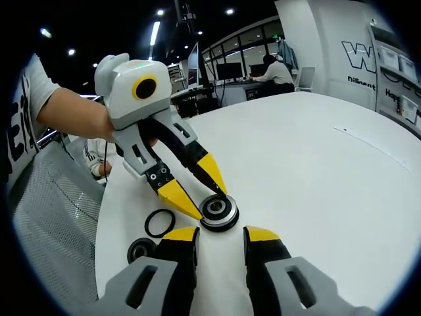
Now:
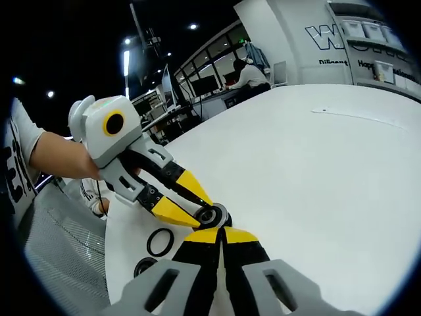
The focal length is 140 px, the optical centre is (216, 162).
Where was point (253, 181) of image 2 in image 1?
[267, 182]
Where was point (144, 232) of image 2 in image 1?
[144, 209]
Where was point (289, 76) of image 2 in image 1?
[315, 84]
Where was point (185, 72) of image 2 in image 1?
[212, 54]
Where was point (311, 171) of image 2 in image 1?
[323, 188]
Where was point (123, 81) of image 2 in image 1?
[147, 50]
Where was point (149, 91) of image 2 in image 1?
[172, 64]
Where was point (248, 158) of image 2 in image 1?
[265, 157]
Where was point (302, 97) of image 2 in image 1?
[326, 109]
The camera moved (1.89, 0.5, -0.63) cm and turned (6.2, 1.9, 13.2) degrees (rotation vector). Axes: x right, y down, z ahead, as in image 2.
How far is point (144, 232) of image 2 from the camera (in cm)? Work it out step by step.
In image 1: (144, 209)
Lens distortion: too large to triangulate
Depth by eye ≈ 17.3 cm
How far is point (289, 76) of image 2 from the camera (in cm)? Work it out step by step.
In image 1: (315, 84)
Lens distortion: too large to triangulate
Depth by eye ≈ 170.5 cm
